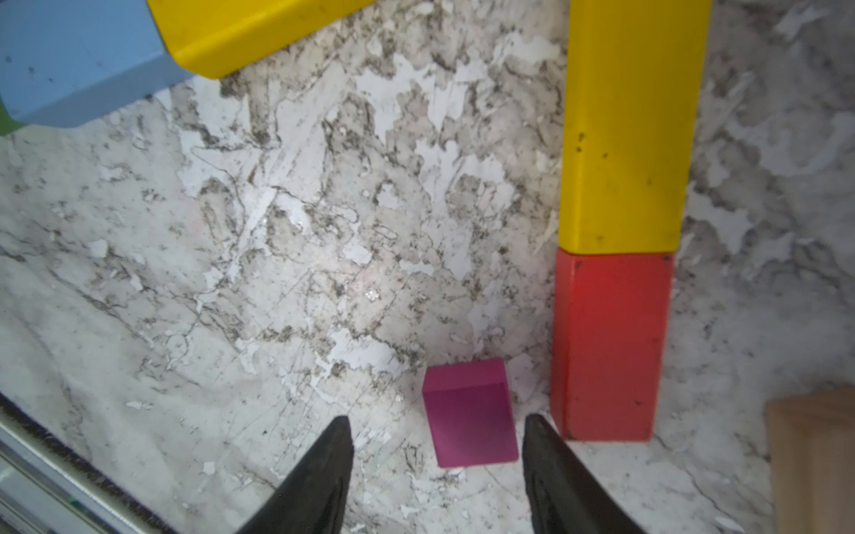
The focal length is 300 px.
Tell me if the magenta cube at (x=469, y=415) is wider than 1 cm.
Yes.

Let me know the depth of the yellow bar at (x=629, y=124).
Approx. 7.9 cm.

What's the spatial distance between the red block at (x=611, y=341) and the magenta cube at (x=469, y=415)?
Approx. 5.2 cm.

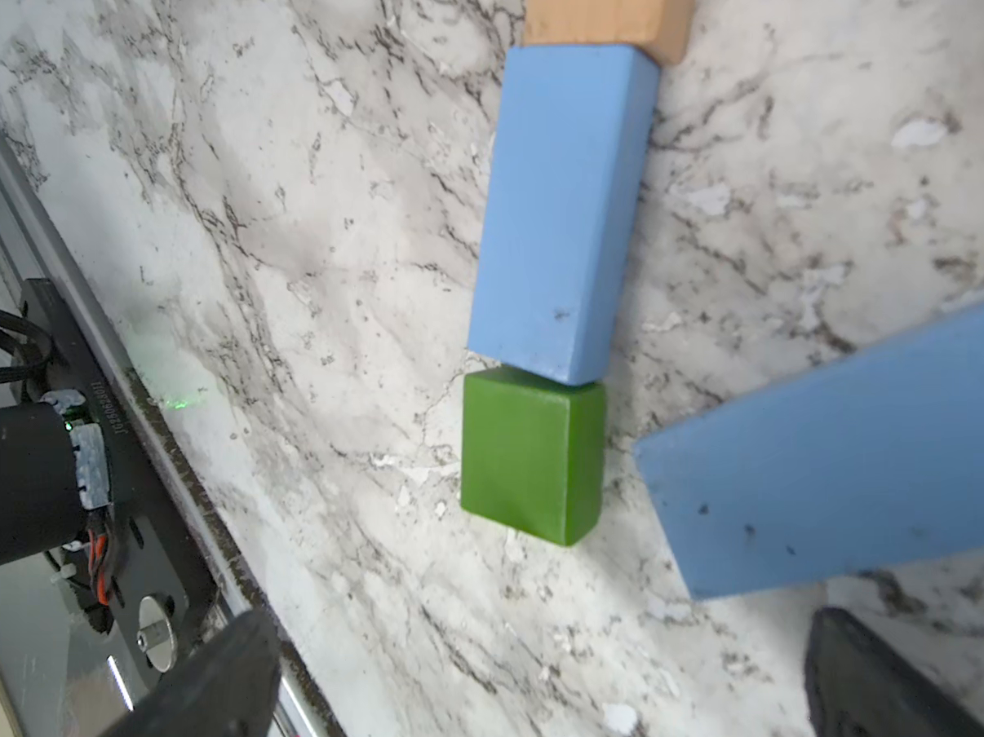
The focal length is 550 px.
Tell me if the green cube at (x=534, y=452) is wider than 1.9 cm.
Yes.

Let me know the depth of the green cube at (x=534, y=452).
Approx. 11.6 cm.

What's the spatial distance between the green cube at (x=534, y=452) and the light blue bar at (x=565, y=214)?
Approx. 4.6 cm.

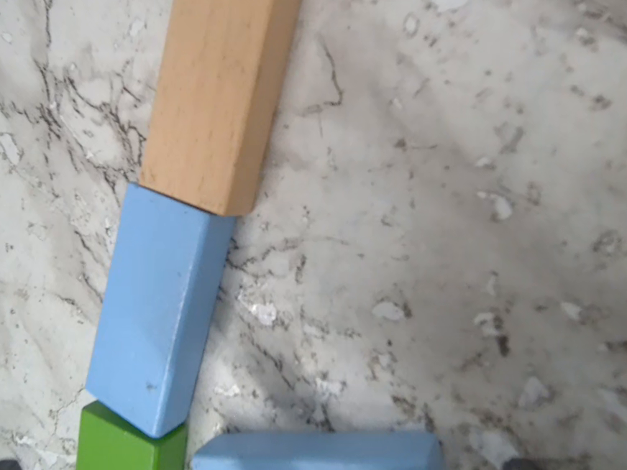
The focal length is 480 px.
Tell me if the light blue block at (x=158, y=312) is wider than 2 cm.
Yes.

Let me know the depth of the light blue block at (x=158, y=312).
Approx. 13.0 cm.

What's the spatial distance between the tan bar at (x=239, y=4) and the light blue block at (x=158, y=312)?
Approx. 7.6 cm.

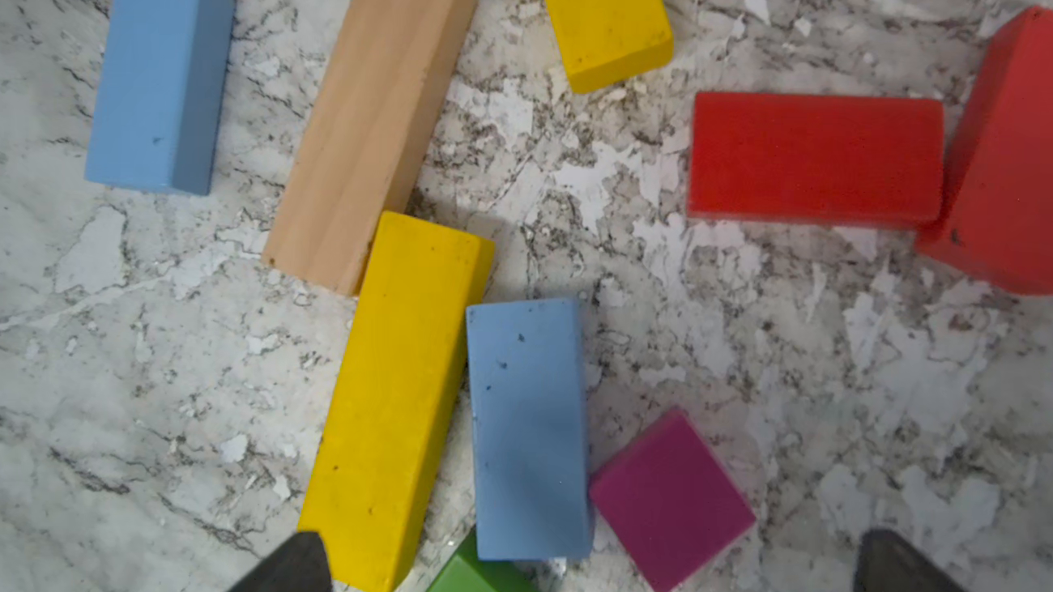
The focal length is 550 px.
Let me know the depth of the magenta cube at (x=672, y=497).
Approx. 13.3 cm.

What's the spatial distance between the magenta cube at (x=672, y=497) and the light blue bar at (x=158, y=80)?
Approx. 18.1 cm.

